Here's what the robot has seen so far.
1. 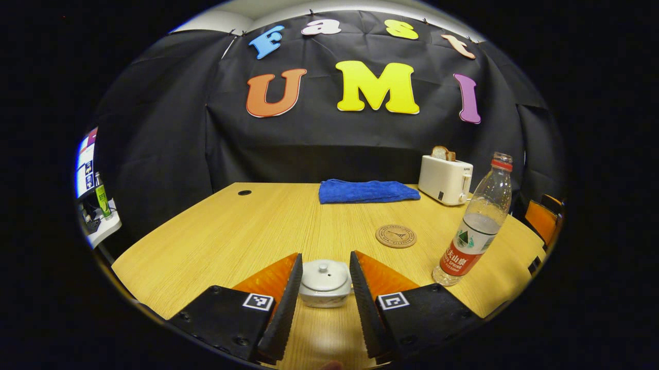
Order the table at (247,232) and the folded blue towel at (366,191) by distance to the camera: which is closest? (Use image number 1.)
table
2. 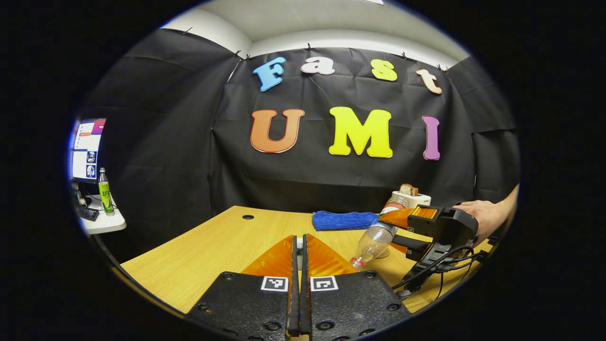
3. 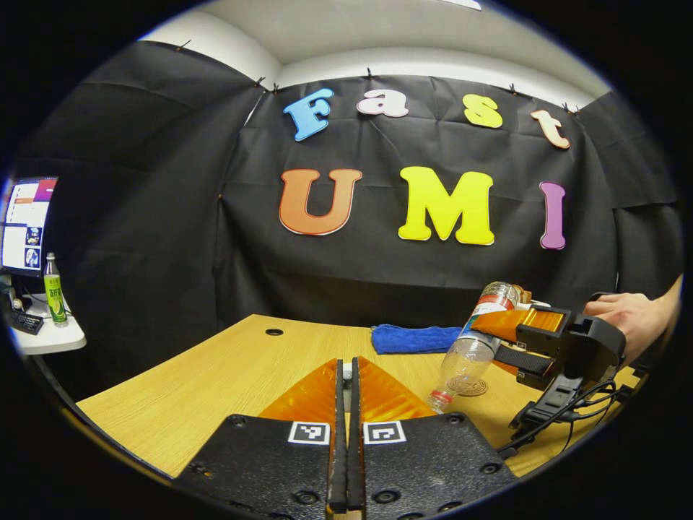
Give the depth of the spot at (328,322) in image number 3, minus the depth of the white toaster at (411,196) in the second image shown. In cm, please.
21.8
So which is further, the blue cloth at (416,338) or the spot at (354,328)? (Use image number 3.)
spot at (354,328)
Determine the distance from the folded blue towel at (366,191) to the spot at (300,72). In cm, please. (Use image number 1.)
63.7
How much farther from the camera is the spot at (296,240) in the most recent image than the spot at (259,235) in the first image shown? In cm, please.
44.3
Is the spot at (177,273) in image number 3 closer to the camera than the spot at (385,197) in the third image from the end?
No
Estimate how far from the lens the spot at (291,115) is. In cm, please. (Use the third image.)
84.0
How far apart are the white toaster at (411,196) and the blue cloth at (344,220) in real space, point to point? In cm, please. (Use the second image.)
30.8
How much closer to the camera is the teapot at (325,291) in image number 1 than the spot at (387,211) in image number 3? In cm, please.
59.6
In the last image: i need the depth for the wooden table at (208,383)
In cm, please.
27.6
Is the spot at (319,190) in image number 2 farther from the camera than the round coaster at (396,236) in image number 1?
Yes
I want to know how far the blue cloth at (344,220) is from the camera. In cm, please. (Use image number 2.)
56.4
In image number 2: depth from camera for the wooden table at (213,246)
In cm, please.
30.0
